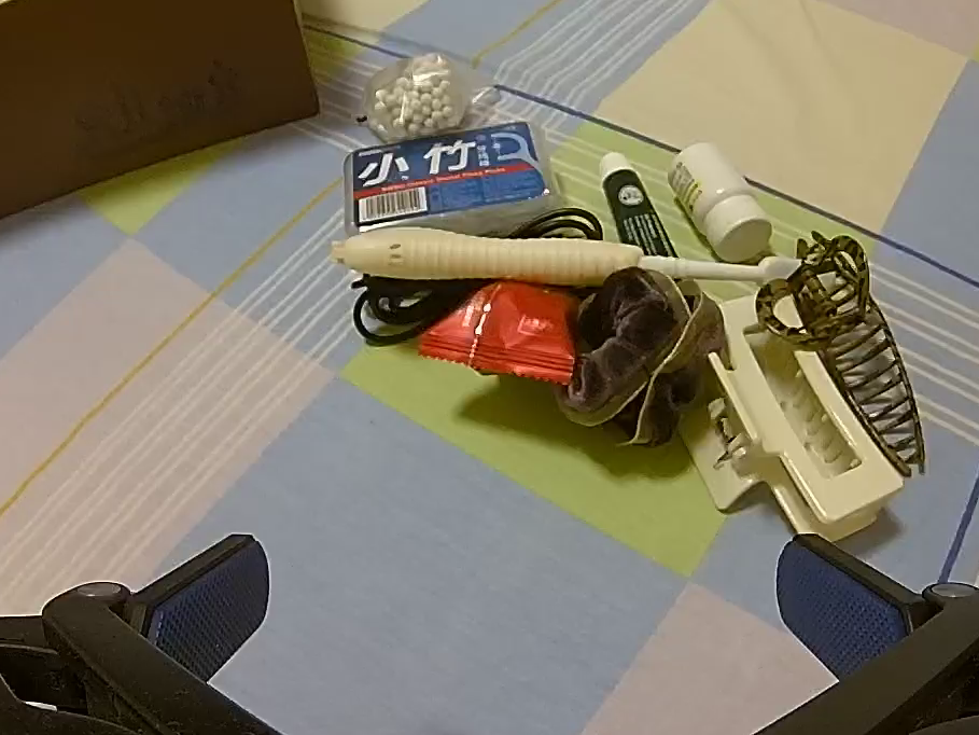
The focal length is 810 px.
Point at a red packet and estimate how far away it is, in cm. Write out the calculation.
Location: (507, 330)
Edge pixels: (443, 318), (573, 338)
Size in pixels = √((573 − 443)² + (338 − 318)²) = 132 px
True size ≈ 4.4 cm
Distance from the camera = focal length × true size ÷ size in pixels = 810 × 4.4 ÷ 132 = 27.0 cm
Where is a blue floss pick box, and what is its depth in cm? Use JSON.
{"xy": [450, 179], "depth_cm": 31.6}
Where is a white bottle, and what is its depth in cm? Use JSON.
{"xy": [717, 200], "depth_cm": 31.3}
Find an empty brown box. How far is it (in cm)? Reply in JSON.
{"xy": [23, 109], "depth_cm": 34.7}
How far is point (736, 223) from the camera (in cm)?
30.5
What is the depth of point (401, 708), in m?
0.229
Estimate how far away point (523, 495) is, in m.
0.268
